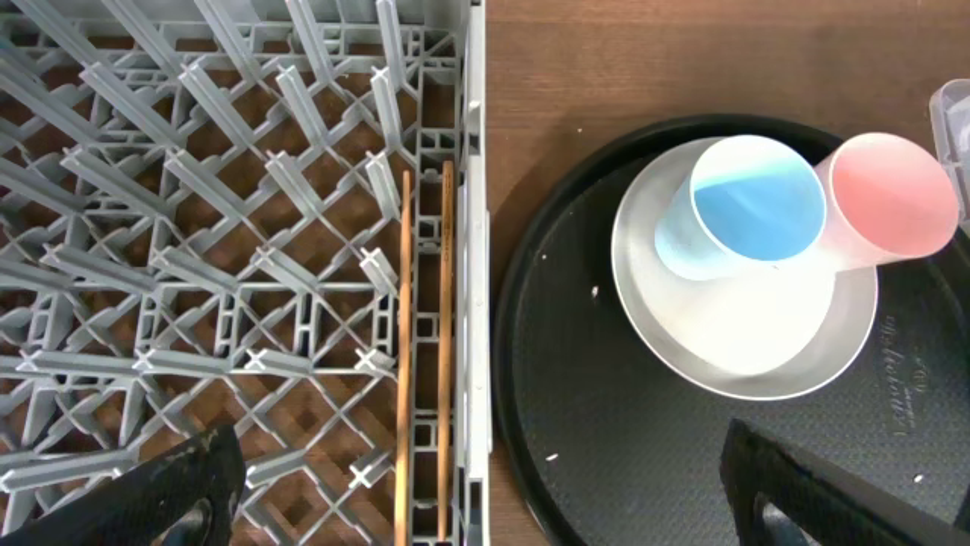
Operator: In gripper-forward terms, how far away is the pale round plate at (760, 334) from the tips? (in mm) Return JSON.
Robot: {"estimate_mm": 219}
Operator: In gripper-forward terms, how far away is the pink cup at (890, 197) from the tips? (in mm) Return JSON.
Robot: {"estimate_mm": 201}
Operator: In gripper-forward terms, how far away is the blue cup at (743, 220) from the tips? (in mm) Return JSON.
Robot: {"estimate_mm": 221}
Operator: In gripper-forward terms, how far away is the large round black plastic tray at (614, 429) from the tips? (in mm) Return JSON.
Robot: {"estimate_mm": 175}
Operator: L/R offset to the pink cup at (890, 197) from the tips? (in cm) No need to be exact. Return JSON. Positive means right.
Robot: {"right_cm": 23}
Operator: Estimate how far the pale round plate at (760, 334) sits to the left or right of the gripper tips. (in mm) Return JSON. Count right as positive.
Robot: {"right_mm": 192}
